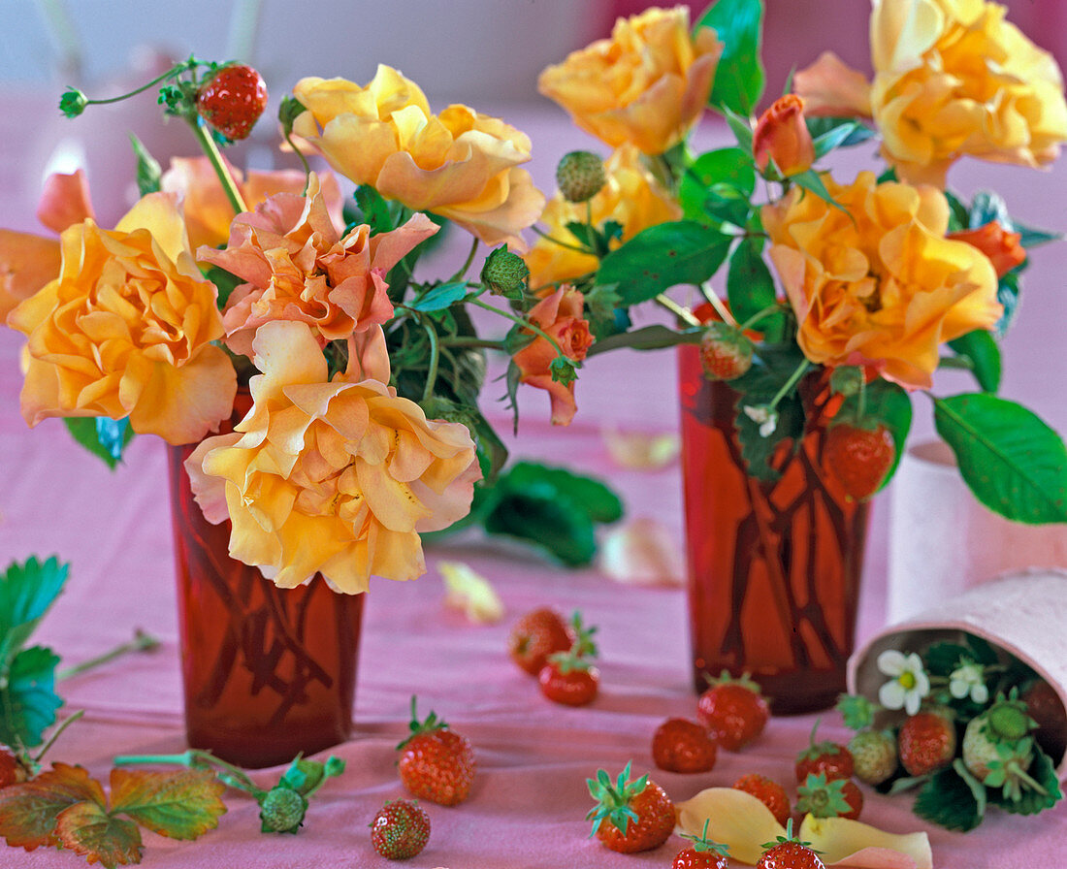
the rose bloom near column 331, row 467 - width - 79 mm
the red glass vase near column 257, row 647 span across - 69 mm
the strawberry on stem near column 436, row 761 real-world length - 39 mm
